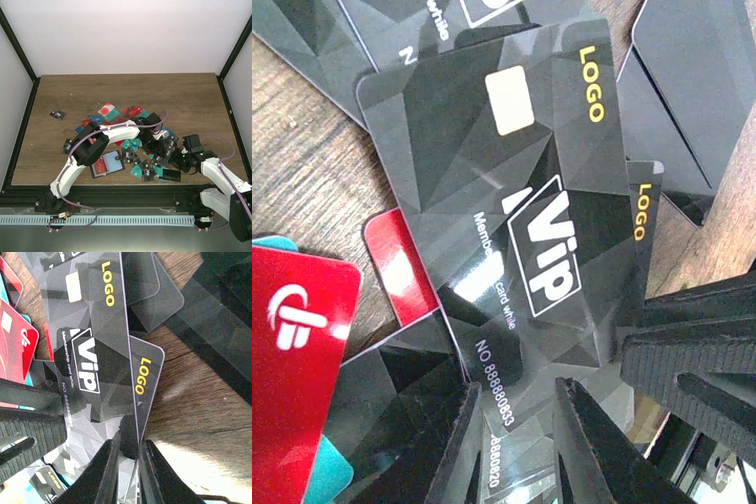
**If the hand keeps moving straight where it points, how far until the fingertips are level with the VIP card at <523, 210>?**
1.1 centimeters

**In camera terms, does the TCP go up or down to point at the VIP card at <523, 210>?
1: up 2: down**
1

